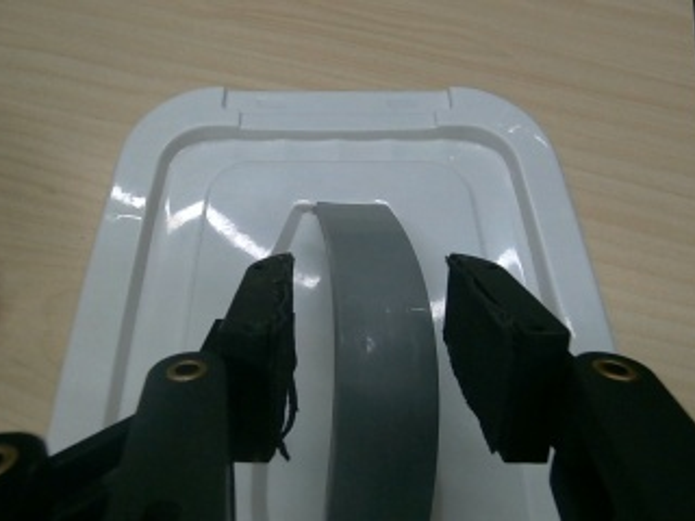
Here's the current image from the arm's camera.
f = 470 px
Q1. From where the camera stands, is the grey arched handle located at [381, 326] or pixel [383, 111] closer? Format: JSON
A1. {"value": "grey arched handle located at [381, 326]"}

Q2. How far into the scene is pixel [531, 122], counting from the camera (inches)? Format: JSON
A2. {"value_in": 7.5}

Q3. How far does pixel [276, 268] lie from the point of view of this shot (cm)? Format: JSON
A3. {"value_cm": 9.6}

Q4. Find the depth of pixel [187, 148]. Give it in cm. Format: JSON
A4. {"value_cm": 18.2}

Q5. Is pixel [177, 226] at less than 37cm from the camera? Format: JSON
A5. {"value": true}

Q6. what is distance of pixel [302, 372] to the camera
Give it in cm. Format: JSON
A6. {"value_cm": 14.7}

